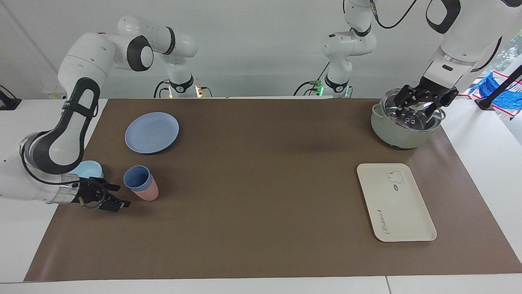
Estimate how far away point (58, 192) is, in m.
0.656
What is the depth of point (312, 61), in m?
1.822
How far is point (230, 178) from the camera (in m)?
0.988
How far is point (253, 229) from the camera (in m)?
0.874
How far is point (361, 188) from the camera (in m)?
0.961
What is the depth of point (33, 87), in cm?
186.5
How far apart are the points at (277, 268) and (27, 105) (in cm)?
135.9
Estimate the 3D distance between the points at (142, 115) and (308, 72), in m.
1.250
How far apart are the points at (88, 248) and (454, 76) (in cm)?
114.0
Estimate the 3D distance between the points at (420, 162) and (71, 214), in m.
1.361
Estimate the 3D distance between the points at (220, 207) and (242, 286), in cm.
26.9
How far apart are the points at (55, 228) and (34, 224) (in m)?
0.082
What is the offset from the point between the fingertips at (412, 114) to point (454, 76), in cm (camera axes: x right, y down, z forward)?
-2.7, -5.8, -19.9
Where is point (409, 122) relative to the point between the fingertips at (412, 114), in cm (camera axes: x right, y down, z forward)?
13.7, 0.1, 24.3
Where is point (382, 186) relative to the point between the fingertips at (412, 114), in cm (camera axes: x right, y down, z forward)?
2.3, 25.0, 22.7
